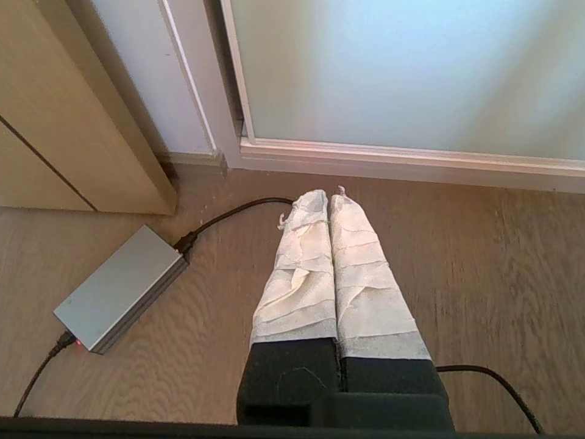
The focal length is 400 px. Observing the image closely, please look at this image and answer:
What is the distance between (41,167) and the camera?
2.072 feet

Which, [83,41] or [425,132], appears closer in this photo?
[83,41]

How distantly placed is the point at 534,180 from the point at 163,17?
2.354 ft

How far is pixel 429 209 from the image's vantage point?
788 mm

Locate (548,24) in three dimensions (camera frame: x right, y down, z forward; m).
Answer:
(0.320, -0.244, 0.500)

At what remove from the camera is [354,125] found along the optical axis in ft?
2.33

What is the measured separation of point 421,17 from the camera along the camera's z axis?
1.662ft

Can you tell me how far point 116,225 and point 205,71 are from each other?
382 millimetres

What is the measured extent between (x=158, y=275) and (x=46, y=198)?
27.5 centimetres

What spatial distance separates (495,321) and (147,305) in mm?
618

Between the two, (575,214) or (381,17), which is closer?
(381,17)

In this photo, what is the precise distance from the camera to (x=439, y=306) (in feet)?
2.33

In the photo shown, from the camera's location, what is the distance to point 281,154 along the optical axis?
79.0 centimetres

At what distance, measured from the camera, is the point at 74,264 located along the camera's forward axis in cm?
76.1

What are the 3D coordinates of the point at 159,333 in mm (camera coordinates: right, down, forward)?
(-235, 201, 694)

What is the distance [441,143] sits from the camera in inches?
29.00

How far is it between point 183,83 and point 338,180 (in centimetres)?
36.1

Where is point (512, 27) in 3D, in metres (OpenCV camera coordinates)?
(0.281, -0.245, 0.509)

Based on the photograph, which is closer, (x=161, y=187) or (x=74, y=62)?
(x=74, y=62)

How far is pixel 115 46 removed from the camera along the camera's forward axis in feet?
1.77

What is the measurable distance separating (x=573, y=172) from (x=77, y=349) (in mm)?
967
